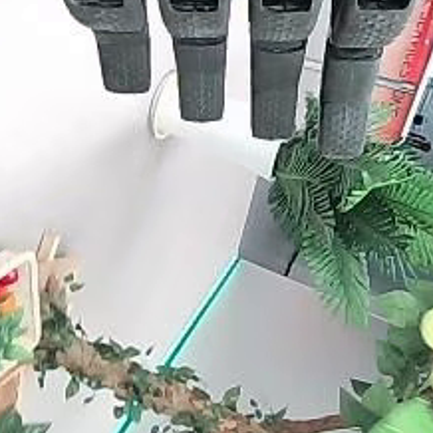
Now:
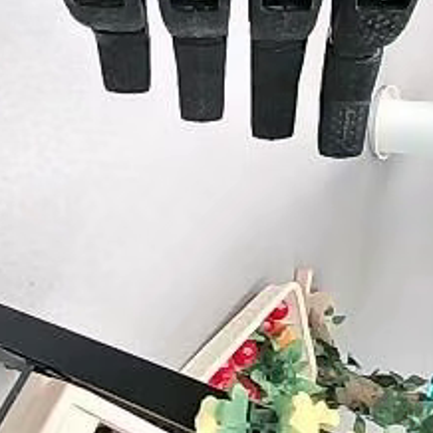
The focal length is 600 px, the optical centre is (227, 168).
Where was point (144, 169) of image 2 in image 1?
out of view
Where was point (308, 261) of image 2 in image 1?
[59, 228]
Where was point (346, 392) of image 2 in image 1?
[66, 356]
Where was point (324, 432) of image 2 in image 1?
out of view
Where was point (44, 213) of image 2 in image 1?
out of view
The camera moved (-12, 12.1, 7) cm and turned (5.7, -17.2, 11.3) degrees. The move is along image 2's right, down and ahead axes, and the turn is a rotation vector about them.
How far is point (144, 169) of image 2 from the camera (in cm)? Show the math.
In image 1: out of view, so can't triangulate
Estimated depth ≈ 99.1 cm
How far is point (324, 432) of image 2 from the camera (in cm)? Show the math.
In image 1: out of view, so can't triangulate
Estimated depth ≈ 34.5 cm
